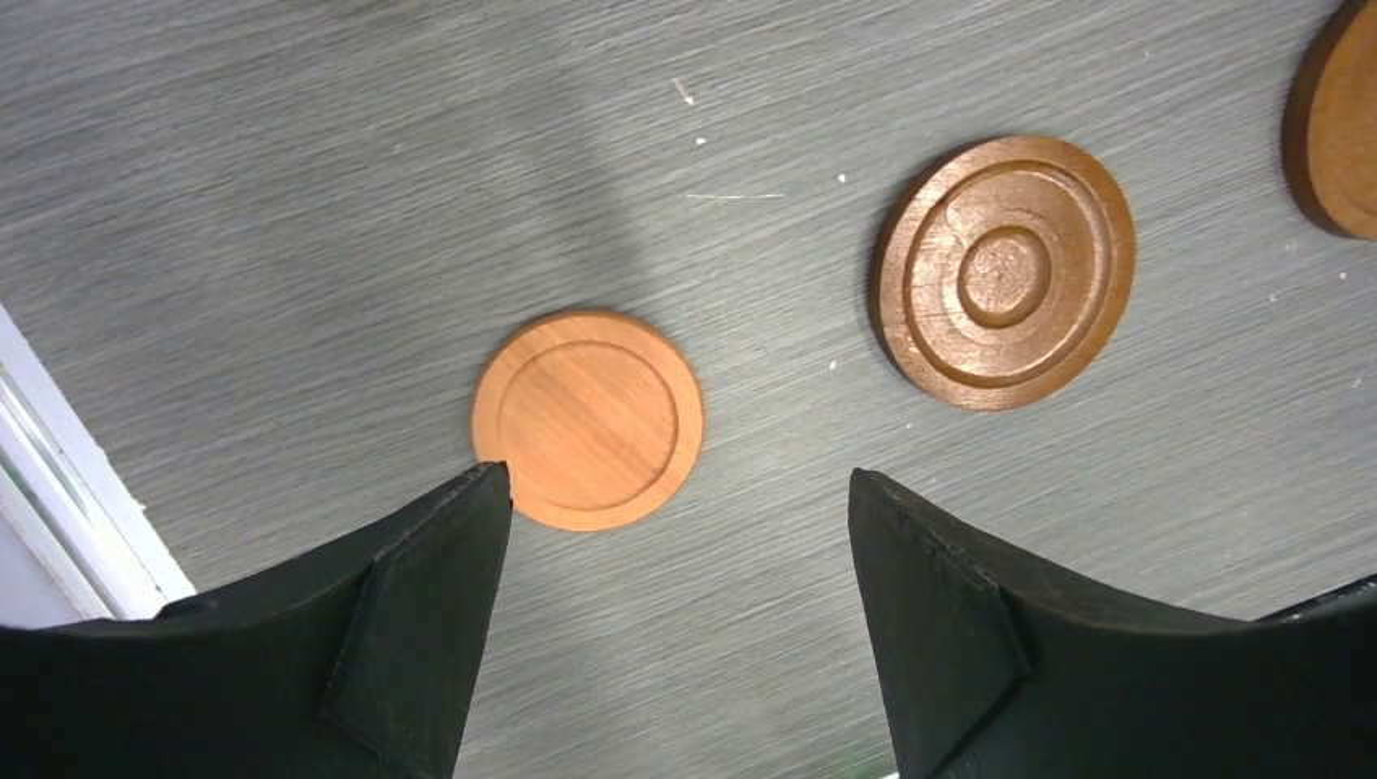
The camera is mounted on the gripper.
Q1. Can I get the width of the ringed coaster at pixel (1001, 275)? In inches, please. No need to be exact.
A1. 4in

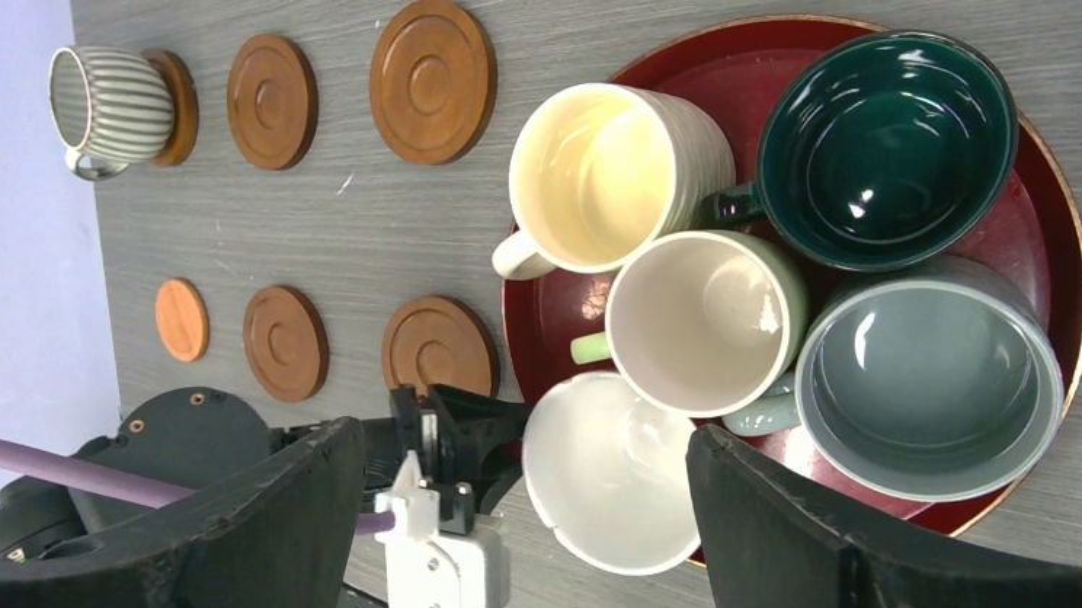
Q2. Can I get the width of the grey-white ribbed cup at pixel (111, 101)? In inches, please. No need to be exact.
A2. 4in

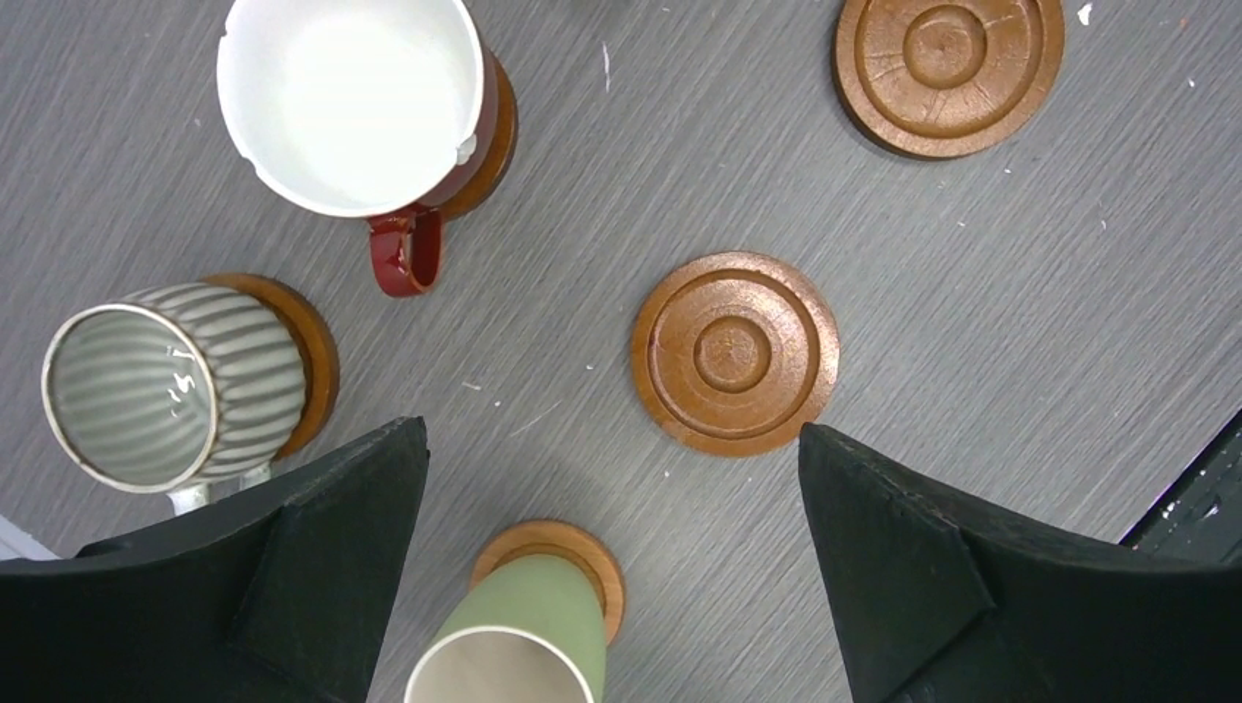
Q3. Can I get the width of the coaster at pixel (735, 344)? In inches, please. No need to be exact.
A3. 4in

